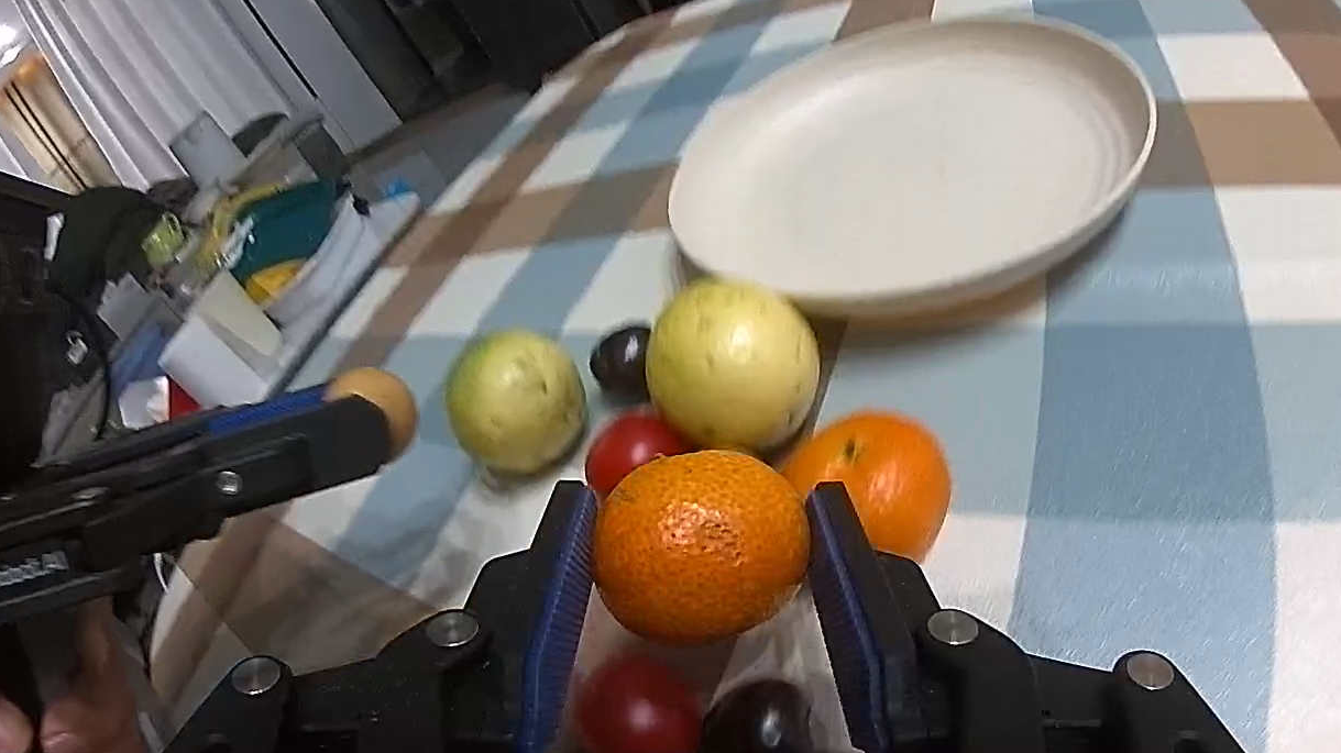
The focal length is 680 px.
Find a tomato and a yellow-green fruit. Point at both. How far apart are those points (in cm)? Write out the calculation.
Tomato: at (626, 441), depth ≈ 18.8 cm
Yellow-green fruit: at (731, 352), depth ≈ 17.4 cm
Difference in the image plane ≈ 3.8 cm
Depth difference = 18.8 - 17.4 = 1.4 cm
Distance = √(difference in the image plane² + depth difference²) = √(3.8² + 1.4²) = 4.0 cm
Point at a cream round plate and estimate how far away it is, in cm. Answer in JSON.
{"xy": [908, 168], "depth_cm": 26.1}
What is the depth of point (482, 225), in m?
0.429
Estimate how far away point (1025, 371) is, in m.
0.177
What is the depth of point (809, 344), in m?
0.182
